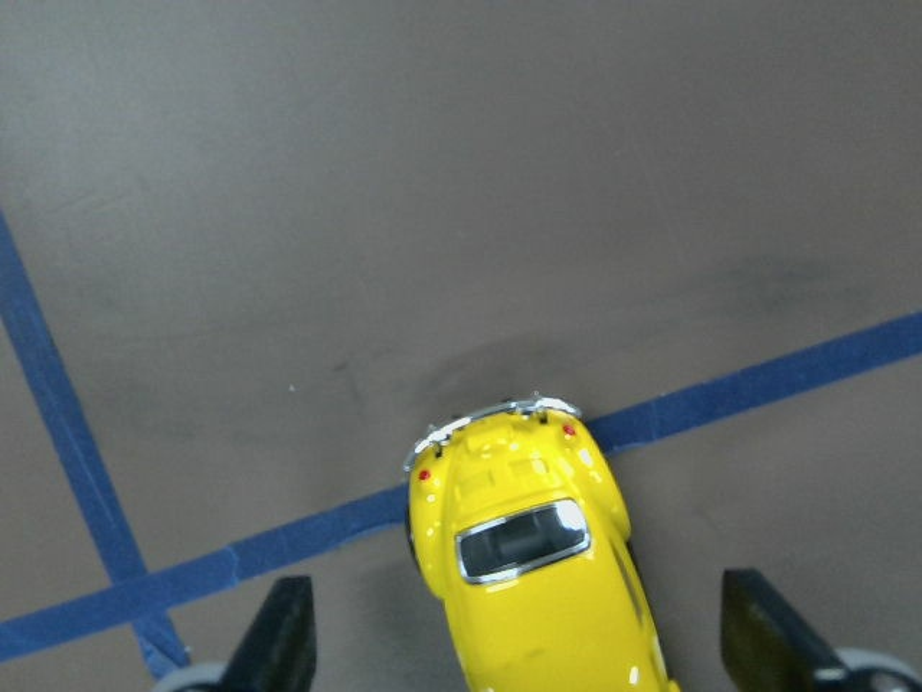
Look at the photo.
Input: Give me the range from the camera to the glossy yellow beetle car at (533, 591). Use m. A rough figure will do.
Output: 0.13
